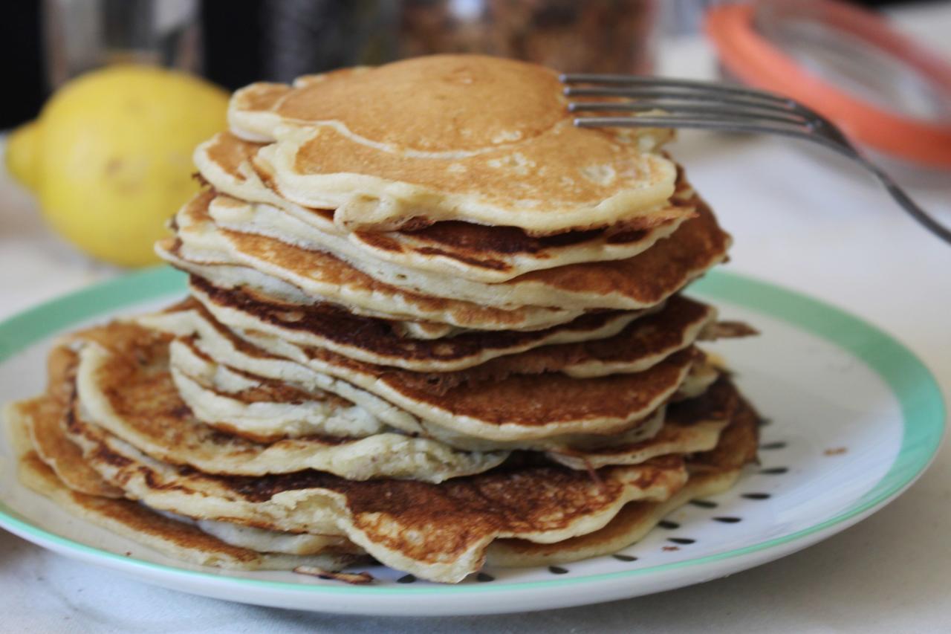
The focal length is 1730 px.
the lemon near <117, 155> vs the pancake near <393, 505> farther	the lemon
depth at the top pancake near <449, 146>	38 cm
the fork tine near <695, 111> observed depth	41 cm
